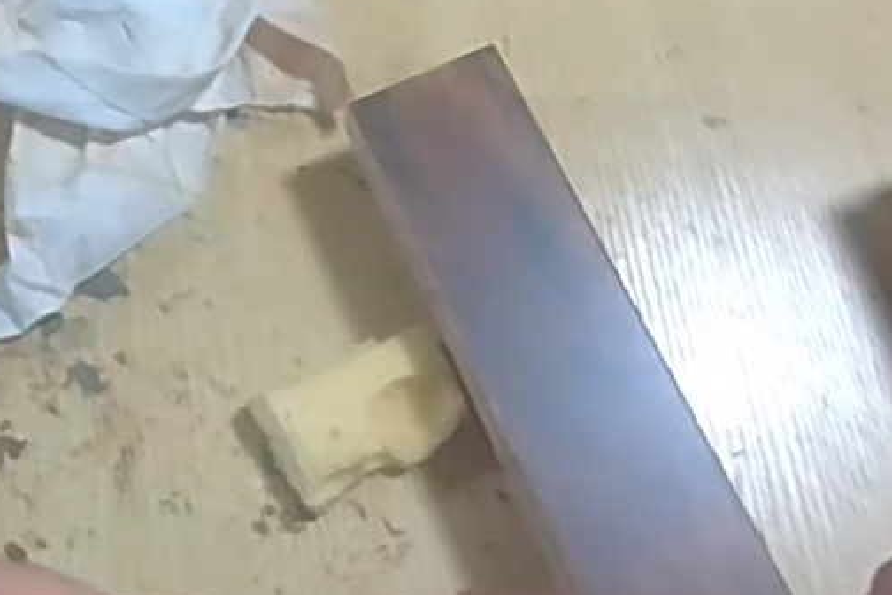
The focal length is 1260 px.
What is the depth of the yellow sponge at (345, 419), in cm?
47.2
